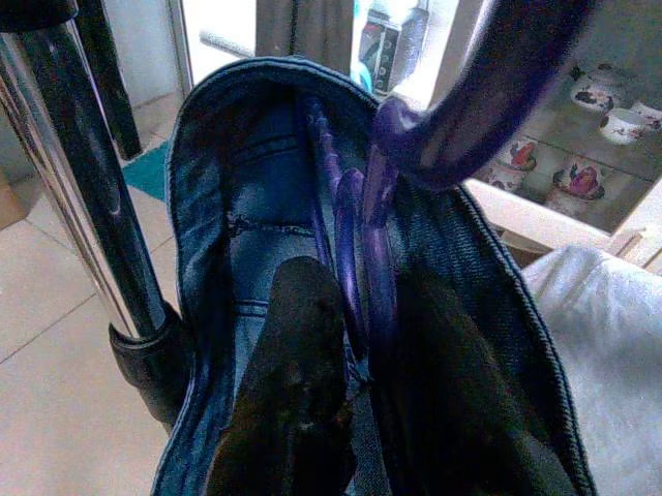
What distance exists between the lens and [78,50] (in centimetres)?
11.0

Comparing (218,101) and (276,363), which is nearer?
(276,363)

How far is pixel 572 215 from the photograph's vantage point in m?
0.685

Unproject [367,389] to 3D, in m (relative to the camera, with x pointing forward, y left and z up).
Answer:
(0.086, -0.008, -0.030)

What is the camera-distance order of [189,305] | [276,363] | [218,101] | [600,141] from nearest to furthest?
[276,363], [218,101], [189,305], [600,141]

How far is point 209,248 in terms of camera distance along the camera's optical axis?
168 mm

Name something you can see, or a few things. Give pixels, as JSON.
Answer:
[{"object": "purple hanger", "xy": [357, 249]}]

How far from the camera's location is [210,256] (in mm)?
170

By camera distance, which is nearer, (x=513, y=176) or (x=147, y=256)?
(x=147, y=256)

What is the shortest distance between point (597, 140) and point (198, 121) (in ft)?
2.270

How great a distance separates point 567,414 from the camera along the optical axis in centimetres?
7.9

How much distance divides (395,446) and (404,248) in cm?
4.3

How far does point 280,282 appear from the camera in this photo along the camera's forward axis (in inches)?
3.19

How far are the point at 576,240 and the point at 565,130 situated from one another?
177 millimetres

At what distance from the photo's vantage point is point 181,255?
0.163m

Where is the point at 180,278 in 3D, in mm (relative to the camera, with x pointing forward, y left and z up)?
(168, 60, -14)

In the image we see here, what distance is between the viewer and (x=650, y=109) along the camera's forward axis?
2.031ft

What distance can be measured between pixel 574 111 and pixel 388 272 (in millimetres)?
736
